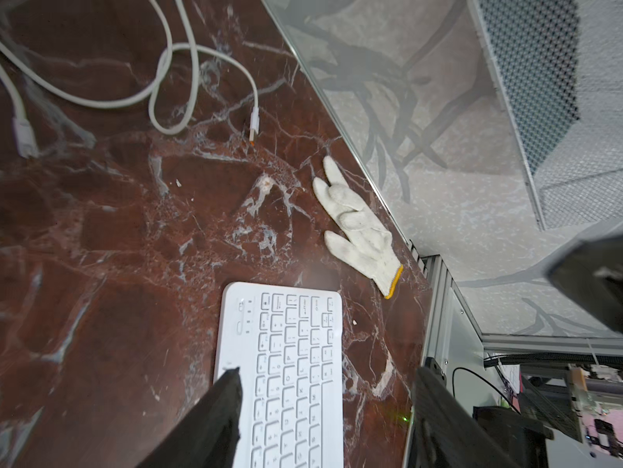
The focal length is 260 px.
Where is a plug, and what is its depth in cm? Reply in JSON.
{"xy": [28, 151], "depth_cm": 15.7}
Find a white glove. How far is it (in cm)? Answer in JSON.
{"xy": [365, 252], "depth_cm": 37.7}
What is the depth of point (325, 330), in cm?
29.9
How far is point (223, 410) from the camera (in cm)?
7.9
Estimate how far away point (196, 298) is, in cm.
20.9
